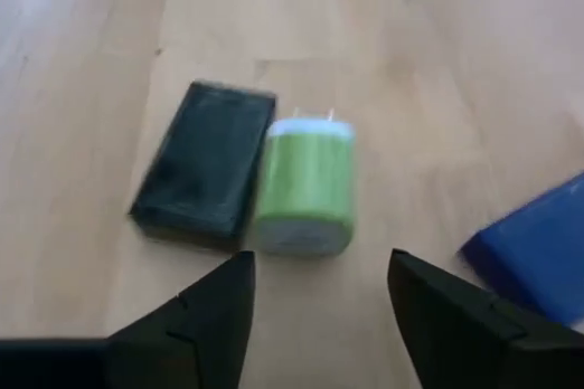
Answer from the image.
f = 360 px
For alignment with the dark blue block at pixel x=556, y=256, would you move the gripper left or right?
right
